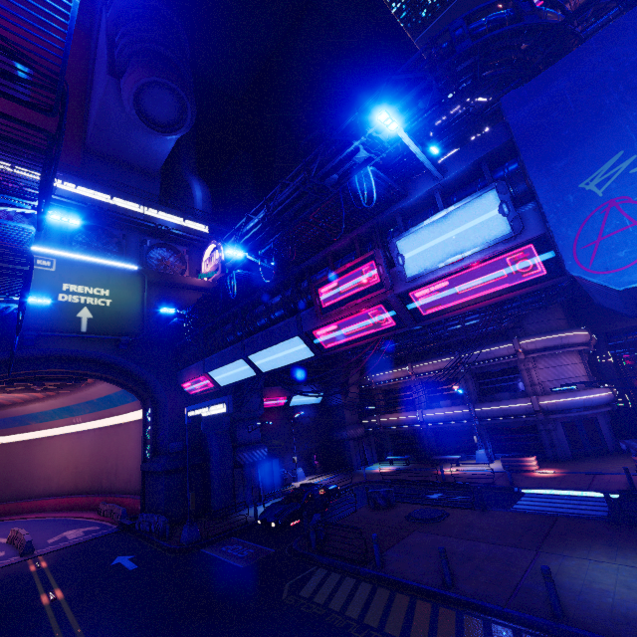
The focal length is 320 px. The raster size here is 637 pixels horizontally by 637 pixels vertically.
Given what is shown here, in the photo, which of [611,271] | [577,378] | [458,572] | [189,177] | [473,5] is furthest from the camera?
[473,5]

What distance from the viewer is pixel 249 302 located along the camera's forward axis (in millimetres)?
18047

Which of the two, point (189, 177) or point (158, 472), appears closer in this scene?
point (158, 472)

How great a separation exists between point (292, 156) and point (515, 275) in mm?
47578

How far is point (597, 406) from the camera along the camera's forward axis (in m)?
23.5

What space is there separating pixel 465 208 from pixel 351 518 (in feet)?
54.8

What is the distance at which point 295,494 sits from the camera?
1891 centimetres

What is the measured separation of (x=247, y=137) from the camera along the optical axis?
197 ft

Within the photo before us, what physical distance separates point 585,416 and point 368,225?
24669mm

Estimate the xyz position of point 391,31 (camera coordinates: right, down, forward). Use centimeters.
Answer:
(1367, -5364, 5950)

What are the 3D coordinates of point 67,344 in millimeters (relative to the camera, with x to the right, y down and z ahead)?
(-16410, 1722, 20797)

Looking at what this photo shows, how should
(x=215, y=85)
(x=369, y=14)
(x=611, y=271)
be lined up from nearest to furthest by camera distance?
(x=611, y=271) → (x=369, y=14) → (x=215, y=85)

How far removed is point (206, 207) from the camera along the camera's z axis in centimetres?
3706

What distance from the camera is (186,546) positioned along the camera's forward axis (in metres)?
16.9

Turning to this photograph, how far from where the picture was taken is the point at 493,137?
9.26 metres

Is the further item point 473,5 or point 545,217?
point 473,5

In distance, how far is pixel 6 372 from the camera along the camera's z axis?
800 inches

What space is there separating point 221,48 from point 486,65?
56.7 m

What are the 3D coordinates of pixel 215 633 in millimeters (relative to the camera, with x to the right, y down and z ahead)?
(-3138, 9597, 9703)

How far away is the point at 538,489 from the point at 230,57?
73406mm

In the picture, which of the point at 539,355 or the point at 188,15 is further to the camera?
the point at 188,15

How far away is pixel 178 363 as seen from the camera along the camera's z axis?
25203 millimetres

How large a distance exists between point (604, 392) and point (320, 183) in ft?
85.1
